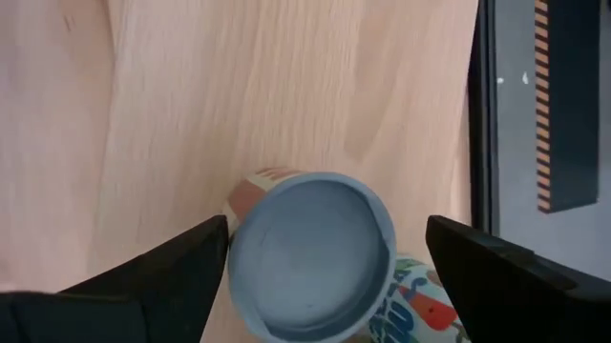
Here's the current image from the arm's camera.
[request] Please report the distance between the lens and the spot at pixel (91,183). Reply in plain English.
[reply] The spot at pixel (91,183) has a depth from the camera of 0.261 m.
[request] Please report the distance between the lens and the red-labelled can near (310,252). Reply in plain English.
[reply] The red-labelled can near (310,252) has a depth from the camera of 0.118 m.
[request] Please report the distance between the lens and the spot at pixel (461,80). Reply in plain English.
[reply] The spot at pixel (461,80) has a depth from the camera of 0.197 m.
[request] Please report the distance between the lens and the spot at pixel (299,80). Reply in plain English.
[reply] The spot at pixel (299,80) has a depth from the camera of 0.163 m.
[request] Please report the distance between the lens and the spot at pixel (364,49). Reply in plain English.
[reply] The spot at pixel (364,49) has a depth from the camera of 0.173 m.
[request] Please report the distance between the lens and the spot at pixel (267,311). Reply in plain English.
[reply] The spot at pixel (267,311) has a depth from the camera of 0.113 m.
